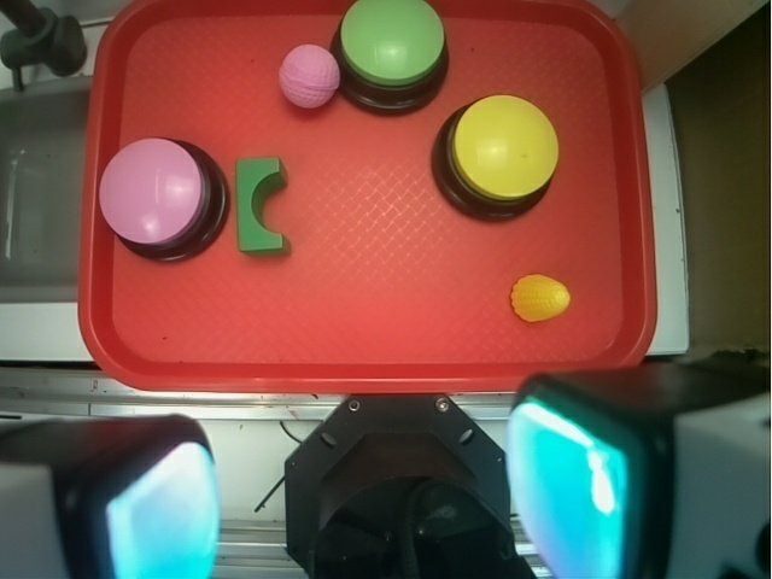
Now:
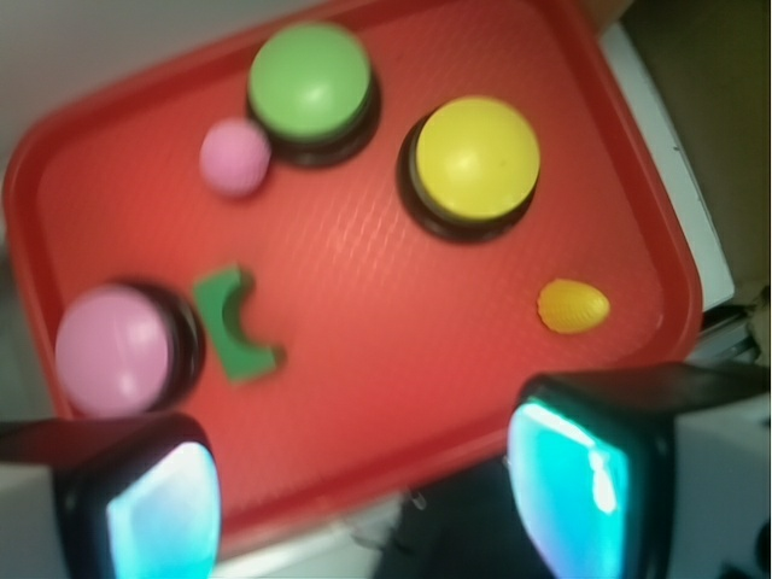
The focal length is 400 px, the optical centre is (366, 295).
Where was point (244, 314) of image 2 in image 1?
[268, 207]
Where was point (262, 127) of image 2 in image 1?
[339, 61]
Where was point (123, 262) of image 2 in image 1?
[183, 129]
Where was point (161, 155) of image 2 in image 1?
[247, 54]
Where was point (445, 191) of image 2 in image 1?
[470, 164]
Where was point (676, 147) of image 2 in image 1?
[678, 209]
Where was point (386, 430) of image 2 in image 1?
[350, 345]
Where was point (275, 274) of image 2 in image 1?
[306, 184]
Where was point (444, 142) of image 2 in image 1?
[483, 122]
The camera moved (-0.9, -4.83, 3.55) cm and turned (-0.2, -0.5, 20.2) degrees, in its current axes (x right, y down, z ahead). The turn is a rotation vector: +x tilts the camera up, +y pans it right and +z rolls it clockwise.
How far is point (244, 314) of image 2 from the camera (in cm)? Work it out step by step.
Same point in image 1: (268, 207)
Lens distortion: small
Without the rotation = (268, 207) rotated by (0.2, 0.5, -20.2) degrees = (247, 244)
Parallax in y = 244 − 314 = -70 px
Pixels from centre = 244 − 295 = -51 px
Depth = (focal length × move down − pixels from centre × move ahead) ÷ parallax = (400 × (-4.83) − (-51) × 3.55) ÷ (-70) = (-1932 − (-181.05)) ÷ (-70) = -1750.95 ÷ (-70) = 25.0 cm
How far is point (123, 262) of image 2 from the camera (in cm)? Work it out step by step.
Same point in image 1: (183, 129)
Lens distortion: small
Without the rotation = (183, 129) rotated by (0.2, 0.5, -20.2) degrees = (141, 201)
Parallax in y = 201 − 262 = -61 px
Pixels from centre = 201 − 295 = -94 px
Depth = (focal length × move down − pixels from centre × move ahead) ÷ parallax = (400 × (-4.83) − (-94) × 3.55) ÷ (-61) = (-1932 − (-333.7)) ÷ (-61) = -1598.3 ÷ (-61) = 26.2 cm
